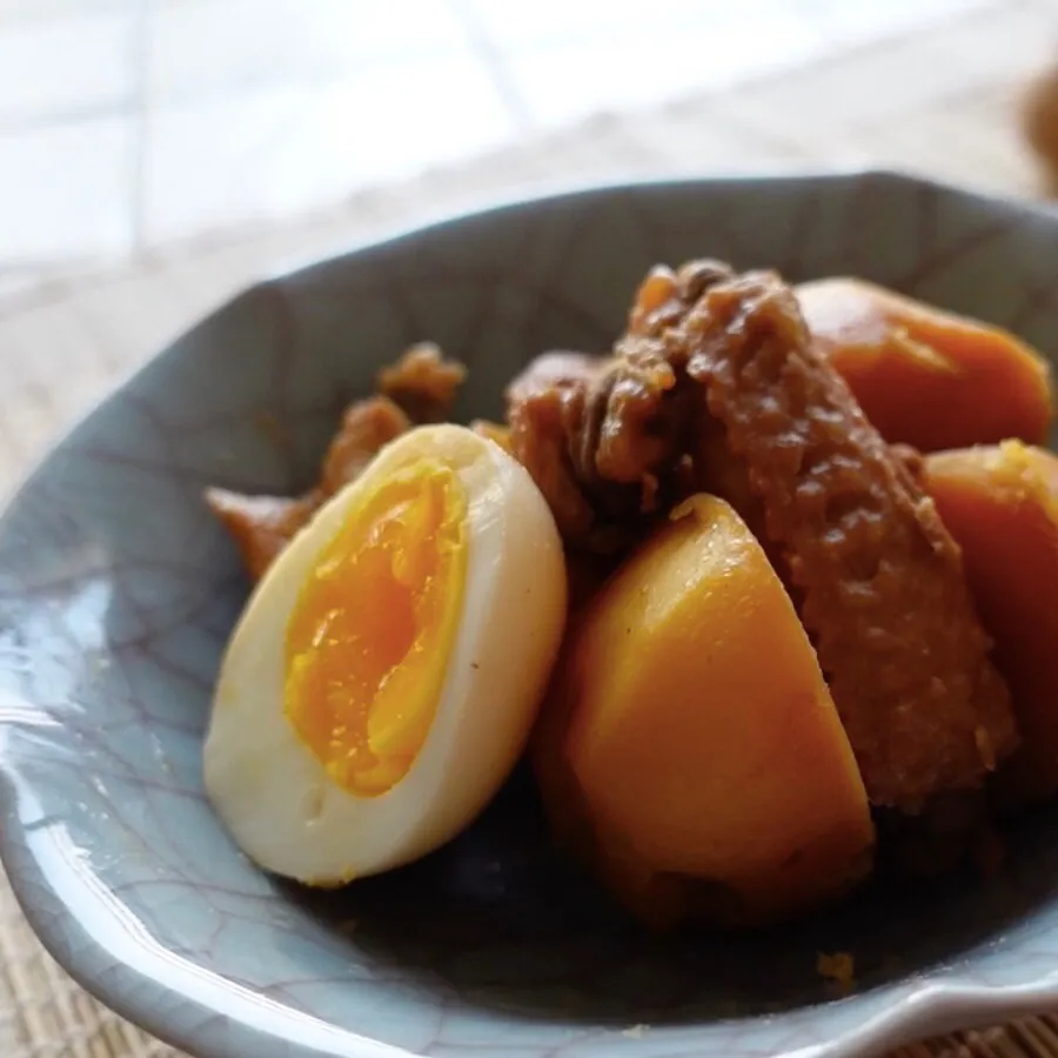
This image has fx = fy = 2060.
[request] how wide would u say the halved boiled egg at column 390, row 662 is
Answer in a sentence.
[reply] The halved boiled egg at column 390, row 662 is roughly 1.4 inches across.
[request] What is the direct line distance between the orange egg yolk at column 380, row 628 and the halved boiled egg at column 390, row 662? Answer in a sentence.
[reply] Going straight from the orange egg yolk at column 380, row 628 to the halved boiled egg at column 390, row 662 covers 0.2 inches.
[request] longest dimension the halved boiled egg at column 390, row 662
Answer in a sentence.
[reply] The actual length of the halved boiled egg at column 390, row 662 is close to 2.1 inches.
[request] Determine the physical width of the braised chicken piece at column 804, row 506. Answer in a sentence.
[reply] Measured across, the braised chicken piece at column 804, row 506 comes to 1.4 inches.
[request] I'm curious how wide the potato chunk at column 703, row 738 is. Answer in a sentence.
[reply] The width across the potato chunk at column 703, row 738 works out to 1.7 inches.
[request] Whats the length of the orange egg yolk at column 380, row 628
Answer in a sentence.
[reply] From one end to the other, the orange egg yolk at column 380, row 628 is roughly 1.5 inches.
